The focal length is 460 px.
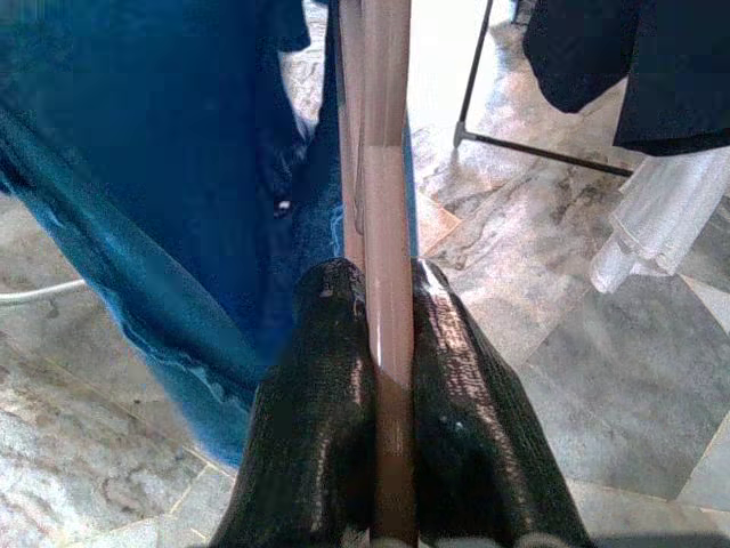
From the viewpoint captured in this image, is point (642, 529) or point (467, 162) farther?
point (467, 162)

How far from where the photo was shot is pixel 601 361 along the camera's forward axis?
2.844ft

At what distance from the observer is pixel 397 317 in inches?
2.60

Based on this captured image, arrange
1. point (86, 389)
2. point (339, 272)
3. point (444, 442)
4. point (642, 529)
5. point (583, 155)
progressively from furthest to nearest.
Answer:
point (583, 155) → point (86, 389) → point (642, 529) → point (339, 272) → point (444, 442)

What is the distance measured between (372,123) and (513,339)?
0.885 metres

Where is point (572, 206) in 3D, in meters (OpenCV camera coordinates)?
(0.492, -0.152, 1.092)

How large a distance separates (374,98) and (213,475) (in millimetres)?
826

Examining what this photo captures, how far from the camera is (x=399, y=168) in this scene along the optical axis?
0.074 metres

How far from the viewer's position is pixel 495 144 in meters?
1.208

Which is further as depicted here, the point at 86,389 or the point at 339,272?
the point at 86,389

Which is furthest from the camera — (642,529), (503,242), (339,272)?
(503,242)

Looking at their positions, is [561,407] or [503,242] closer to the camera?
[561,407]

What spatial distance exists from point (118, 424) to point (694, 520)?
3.185ft

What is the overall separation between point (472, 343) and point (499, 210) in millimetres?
1080

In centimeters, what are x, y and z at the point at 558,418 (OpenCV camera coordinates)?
(34.1, 26.2, 81.0)

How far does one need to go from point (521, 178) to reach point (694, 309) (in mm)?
470

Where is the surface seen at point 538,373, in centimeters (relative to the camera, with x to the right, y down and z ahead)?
(32.4, 19.4, 85.5)

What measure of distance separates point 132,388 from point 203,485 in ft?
0.782

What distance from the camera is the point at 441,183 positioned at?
1.150 meters

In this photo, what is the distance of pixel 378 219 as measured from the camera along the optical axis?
71 millimetres

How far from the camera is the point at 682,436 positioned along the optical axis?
0.790 meters

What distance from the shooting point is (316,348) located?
0.064 meters

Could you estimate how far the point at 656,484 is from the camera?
29.50 inches
